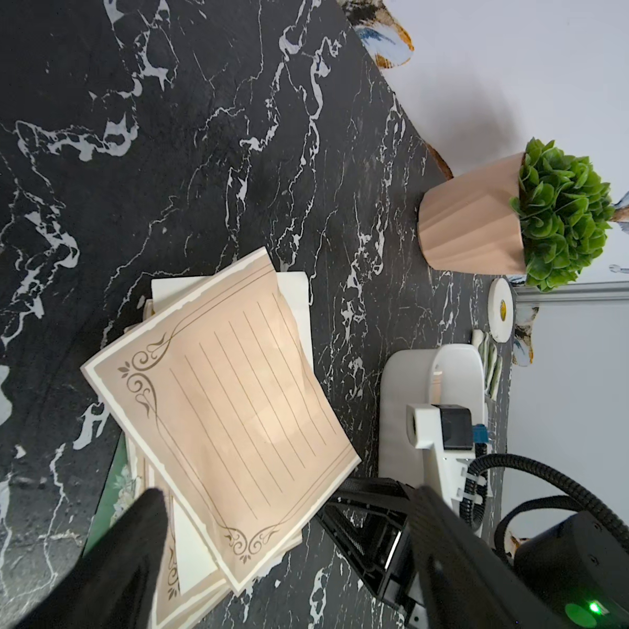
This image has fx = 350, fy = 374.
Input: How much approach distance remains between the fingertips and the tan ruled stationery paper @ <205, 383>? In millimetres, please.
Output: 110
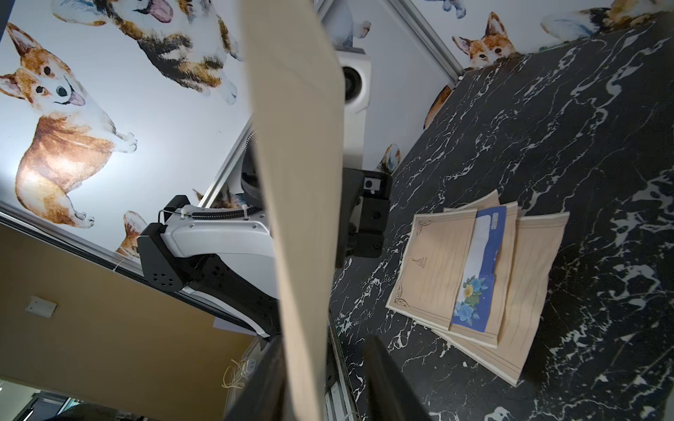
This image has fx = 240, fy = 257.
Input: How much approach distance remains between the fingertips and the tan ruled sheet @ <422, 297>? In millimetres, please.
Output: 236
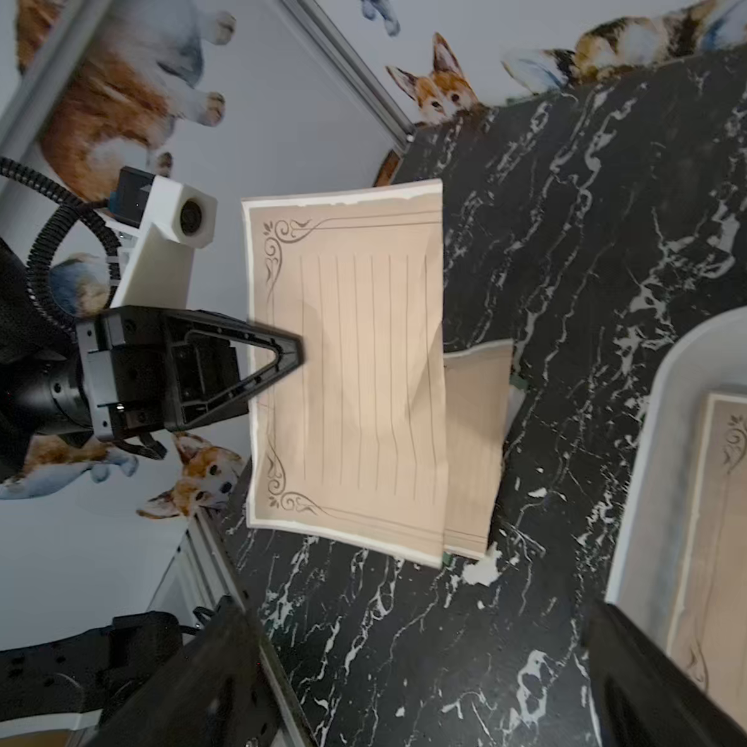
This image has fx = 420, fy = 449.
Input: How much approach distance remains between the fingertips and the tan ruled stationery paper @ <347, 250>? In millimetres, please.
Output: 167
